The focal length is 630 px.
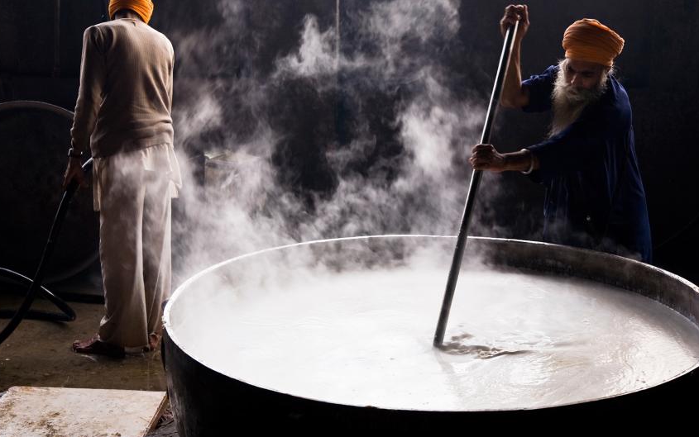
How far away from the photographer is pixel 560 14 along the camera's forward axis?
194 inches

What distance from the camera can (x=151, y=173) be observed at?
11.3 ft

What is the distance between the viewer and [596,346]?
170cm

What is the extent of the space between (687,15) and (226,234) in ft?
12.8

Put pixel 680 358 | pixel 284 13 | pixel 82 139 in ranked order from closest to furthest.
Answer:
pixel 680 358, pixel 82 139, pixel 284 13

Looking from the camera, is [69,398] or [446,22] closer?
[69,398]

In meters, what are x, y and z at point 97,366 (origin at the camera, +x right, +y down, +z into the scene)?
(-1.34, 0.79, 3.36)

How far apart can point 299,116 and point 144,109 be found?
59.6 inches

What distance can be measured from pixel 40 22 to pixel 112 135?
2.12 m

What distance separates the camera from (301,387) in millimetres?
1438

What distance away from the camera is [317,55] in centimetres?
465

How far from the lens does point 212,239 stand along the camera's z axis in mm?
4749

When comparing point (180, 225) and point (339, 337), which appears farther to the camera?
point (180, 225)

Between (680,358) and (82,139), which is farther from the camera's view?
(82,139)

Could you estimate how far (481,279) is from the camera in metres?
2.41

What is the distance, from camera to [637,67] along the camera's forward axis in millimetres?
5018

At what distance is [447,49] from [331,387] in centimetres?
402

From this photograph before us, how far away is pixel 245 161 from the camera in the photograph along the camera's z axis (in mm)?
4601

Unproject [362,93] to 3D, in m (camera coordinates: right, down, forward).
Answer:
(0.10, -0.96, 4.89)

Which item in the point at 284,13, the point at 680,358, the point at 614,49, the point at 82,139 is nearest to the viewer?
the point at 680,358

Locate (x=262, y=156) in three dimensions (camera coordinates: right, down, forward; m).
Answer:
(-0.65, -0.46, 4.73)

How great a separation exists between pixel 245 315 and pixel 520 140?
3.61 m

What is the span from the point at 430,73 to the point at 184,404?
13.4 feet
